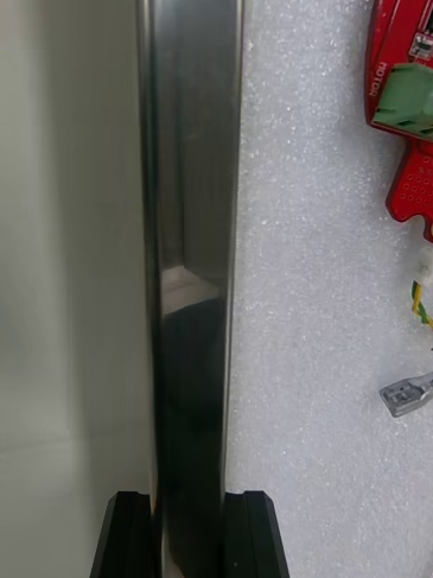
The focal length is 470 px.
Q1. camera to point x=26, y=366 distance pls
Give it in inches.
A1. 4.0 in

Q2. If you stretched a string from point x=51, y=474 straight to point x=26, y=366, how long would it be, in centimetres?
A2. 3.3 cm

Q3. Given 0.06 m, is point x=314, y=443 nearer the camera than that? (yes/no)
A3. no

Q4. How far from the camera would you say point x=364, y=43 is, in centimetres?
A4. 9.8 cm

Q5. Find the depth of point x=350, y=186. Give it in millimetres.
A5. 112 mm

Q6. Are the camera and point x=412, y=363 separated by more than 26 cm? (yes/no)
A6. no

